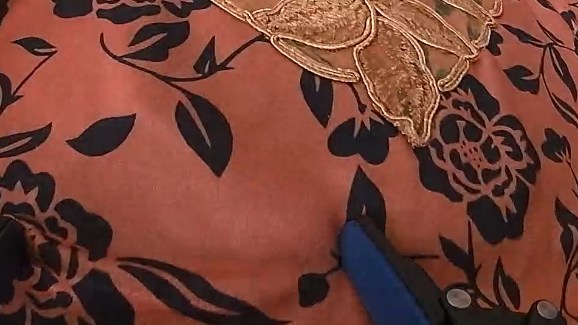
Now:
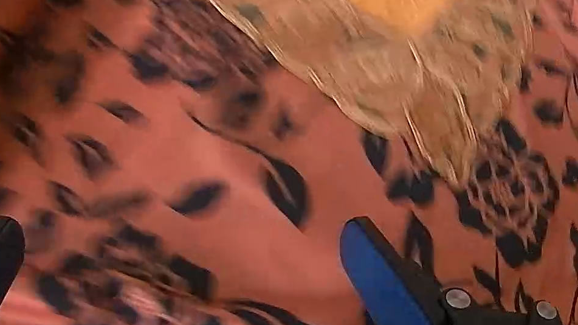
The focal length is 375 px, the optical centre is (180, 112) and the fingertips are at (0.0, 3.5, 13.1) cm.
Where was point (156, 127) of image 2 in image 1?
[68, 61]
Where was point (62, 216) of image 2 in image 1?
out of view
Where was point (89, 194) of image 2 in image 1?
out of view
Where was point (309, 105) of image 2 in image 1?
[240, 43]
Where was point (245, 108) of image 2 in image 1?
[167, 43]
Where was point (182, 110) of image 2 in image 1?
[98, 44]
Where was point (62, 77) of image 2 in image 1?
out of view
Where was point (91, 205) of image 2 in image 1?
out of view
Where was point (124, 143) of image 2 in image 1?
[32, 78]
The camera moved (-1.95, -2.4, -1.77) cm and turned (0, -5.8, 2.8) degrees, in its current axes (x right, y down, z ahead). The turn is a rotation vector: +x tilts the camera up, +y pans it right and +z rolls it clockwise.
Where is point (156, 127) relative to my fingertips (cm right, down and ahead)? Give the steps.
In image 1: (68, 61)
Lens distortion: small
With the camera's turn undone = (68, 61) rotated by (0, 5.8, -2.8) degrees = (106, 67)
Shift in y = 67 - 127 = -60 px
Pixels from centre = 67 - 112 = -45 px
Depth = (focal length * move down - pixels from centre * move ahead) / shift = (375 * (-2.4) - (-45) * (-1.77)) / (-60) = (-900 - 79.65) / (-60) = -979.65 / (-60) = 16.3 cm
Right of the camera = (x - centre x) * depth / focal length = (156 - 180) * 16.3 / 375 = -1.0 cm
Down from the camera = (y - centre y) * depth / focal length = (127 - 112) * 16.3 / 375 = 0.7 cm
From the fingertips = (right, down, depth) - fingertips = (-1.0, 0.7, 16.3) - (0.0, 3.5, 13.1) = (-1.0, -2.8, 3.2) cm
Is that point where the fingertips would close? no
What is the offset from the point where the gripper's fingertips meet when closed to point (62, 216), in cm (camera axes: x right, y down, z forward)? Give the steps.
In image 1: out of view, so can't triangulate
Depth ≈ 14.4 cm
Right of the camera ≈ -4.8 cm
Down from the camera ≈ 4.3 cm
From the fingertips = (right, down, depth) - fingertips = (-4.8, 4.3, 14.4) - (0.0, 3.5, 13.1) = (-4.8, 0.8, 1.3) cm
Is that point where the fingertips would close? maybe
